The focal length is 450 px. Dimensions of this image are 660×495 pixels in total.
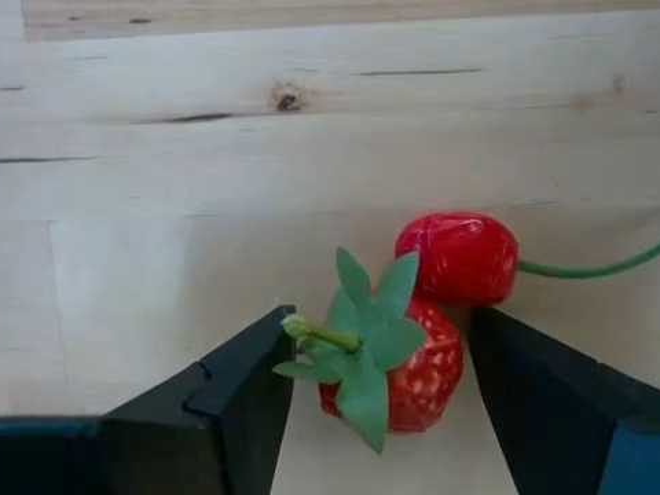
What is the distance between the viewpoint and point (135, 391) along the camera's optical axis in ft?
0.405

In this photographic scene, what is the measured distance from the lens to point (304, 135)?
111mm

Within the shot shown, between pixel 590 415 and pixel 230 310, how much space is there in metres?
0.085

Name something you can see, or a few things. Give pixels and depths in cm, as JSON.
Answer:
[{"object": "strawberry", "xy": [393, 374], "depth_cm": 8.8}, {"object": "cherry", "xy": [461, 257], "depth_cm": 8.9}]

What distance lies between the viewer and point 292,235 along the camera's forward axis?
114 mm

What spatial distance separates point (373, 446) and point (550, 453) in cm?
3.1

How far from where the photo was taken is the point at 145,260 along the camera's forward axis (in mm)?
118

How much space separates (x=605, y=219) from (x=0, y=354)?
16.4cm

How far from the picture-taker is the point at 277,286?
0.116 m

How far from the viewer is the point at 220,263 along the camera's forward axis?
0.383 ft

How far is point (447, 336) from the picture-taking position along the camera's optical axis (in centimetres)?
9.1

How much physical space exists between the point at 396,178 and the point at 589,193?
1.86 inches

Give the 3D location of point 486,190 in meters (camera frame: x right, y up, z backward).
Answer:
(0.039, 0.014, -0.108)

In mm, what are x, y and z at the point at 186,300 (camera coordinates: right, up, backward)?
(-38, -14, -119)

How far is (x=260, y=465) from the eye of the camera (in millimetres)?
77

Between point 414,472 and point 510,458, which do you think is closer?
point 510,458

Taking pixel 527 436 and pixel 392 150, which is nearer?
pixel 527 436
